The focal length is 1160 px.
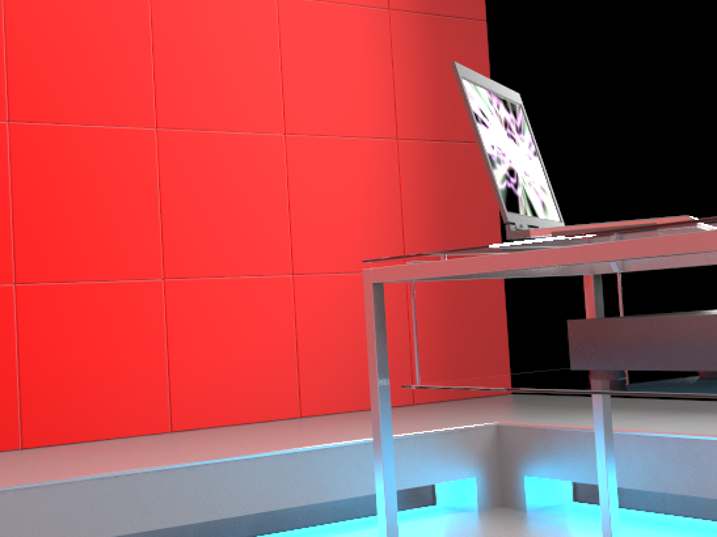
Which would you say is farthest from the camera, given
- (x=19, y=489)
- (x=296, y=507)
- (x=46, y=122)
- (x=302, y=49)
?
(x=302, y=49)

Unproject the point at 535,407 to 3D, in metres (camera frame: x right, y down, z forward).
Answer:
(0.60, 0.47, 3.97)

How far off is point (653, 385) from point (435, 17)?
3160 millimetres

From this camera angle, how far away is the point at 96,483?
2.77 m

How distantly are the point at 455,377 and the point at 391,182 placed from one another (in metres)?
0.79

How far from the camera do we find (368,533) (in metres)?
3.20

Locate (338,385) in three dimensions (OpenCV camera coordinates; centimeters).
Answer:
(-7, 42, 416)

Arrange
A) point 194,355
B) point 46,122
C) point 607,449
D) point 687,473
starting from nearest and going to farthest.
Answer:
point 607,449
point 687,473
point 46,122
point 194,355

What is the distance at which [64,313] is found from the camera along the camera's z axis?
358 centimetres

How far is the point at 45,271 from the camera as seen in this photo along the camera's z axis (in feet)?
11.7

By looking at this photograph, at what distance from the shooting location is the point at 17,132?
353cm

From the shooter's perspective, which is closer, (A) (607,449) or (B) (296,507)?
(A) (607,449)

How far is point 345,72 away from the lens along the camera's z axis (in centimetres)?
427

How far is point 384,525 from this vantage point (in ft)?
6.35

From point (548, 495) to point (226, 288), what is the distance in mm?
1255

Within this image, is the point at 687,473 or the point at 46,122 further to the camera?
the point at 46,122

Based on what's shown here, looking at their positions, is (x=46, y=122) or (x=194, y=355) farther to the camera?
(x=194, y=355)

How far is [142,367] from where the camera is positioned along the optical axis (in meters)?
3.73

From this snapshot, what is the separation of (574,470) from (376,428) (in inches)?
57.9

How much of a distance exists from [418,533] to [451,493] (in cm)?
41

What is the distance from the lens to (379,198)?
4.32 meters

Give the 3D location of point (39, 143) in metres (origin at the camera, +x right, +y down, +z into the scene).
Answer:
(-0.99, -0.39, 3.57)

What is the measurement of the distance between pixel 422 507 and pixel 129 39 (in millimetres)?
1768
